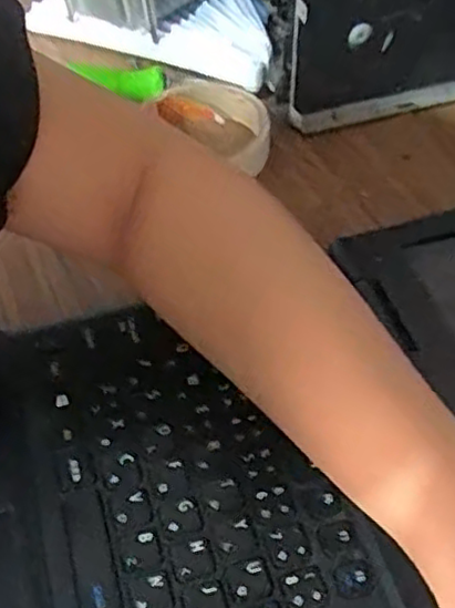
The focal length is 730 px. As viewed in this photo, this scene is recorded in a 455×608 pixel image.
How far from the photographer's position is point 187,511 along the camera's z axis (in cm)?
29.1

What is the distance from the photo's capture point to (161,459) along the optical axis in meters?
0.308

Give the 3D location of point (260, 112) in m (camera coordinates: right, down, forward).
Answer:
(0.020, -0.118, 0.488)

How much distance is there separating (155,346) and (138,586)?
4.71 inches

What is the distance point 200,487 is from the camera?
0.979ft

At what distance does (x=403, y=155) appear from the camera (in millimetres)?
484

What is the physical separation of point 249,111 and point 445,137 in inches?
4.94

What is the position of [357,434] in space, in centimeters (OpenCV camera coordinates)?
(4.0, 4.1, 22.4)

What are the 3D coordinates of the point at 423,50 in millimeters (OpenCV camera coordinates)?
(122, -155, 492)

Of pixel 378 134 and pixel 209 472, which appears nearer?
pixel 209 472

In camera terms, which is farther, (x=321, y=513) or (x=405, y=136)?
(x=405, y=136)

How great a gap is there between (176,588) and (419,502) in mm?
114

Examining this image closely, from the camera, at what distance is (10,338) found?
35.8 centimetres

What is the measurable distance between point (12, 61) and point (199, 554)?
0.195 meters

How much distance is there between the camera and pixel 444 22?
473 millimetres

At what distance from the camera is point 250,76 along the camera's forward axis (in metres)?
0.510

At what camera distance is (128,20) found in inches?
20.97

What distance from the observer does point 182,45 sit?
53.7 cm

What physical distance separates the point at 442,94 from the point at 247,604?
375 millimetres

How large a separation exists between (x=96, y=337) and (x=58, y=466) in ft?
0.241
